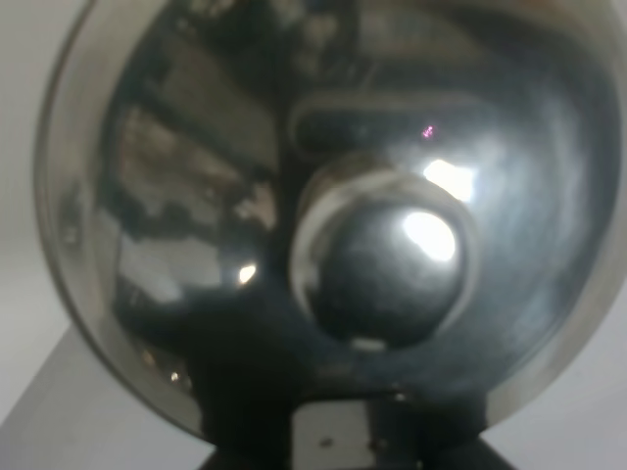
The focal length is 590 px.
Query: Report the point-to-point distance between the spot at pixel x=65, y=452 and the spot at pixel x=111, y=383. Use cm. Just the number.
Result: 4.7
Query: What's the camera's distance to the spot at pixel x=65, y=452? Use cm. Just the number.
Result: 33.6
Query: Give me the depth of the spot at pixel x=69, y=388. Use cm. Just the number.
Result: 32.6
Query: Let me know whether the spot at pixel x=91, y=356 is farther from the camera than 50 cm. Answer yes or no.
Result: no
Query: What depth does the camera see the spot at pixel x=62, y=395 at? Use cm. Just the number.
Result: 32.5
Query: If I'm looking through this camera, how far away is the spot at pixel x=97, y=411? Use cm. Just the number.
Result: 33.6
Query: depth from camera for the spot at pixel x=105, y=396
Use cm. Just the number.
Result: 33.6
